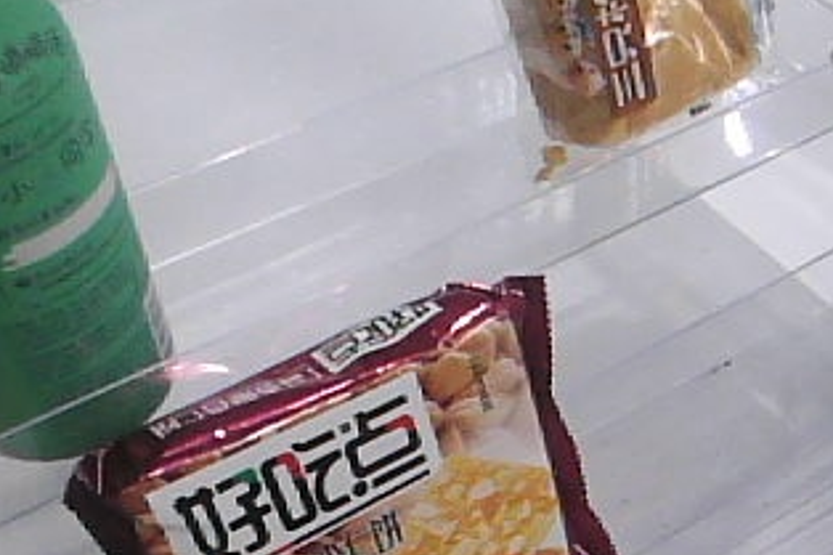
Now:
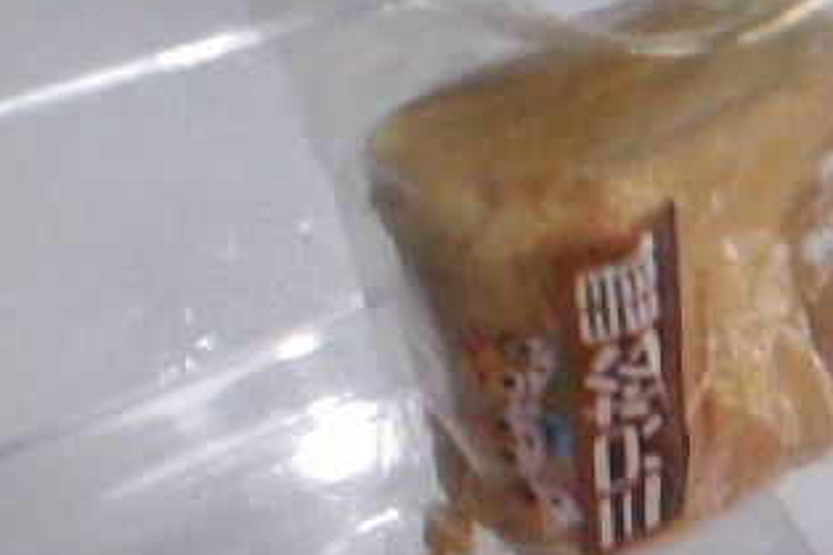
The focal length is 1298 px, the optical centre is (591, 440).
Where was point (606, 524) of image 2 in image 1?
[618, 90]
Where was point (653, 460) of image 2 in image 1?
[633, 52]
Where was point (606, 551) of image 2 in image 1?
[622, 110]
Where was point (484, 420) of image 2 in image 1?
[554, 29]
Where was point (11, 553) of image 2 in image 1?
[321, 310]
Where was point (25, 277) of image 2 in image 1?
[306, 193]
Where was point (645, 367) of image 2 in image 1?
out of view
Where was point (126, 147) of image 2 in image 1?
[352, 131]
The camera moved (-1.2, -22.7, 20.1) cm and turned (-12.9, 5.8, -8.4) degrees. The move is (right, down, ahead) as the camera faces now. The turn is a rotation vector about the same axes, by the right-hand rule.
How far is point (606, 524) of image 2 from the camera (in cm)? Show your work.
In image 1: (618, 90)
Lens distortion: small
With the camera's turn undone = (618, 90) rotated by (12.9, -5.8, 8.4) degrees = (561, -251)
Disparity in y = -251 - 524 = -775 px
Pixels from centre = -251 - 440 = -691 px
Depth = (focal length * move down - pixels from centre * move ahead) / disparity = (1298 * (-22.7) - (-691) * 20.1) / (-775) = (-29464.6 - (-13889.1)) / (-775) = -15575.5 / (-775) = 20.1 cm
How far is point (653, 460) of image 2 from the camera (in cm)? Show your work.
In image 1: (633, 52)
Lens distortion: small
With the camera's turn undone = (633, 52) rotated by (12.9, -5.8, 8.4) degrees = (584, -293)
Disparity in y = -293 - 460 = -753 px
Pixels from centre = -293 - 440 = -733 px
Depth = (focal length * move down - pixels from centre * move ahead) / disparity = (1298 * (-22.7) - (-733) * 20.1) / (-753) = (-29464.6 - (-14733.3)) / (-753) = -14731.3 / (-753) = 19.6 cm
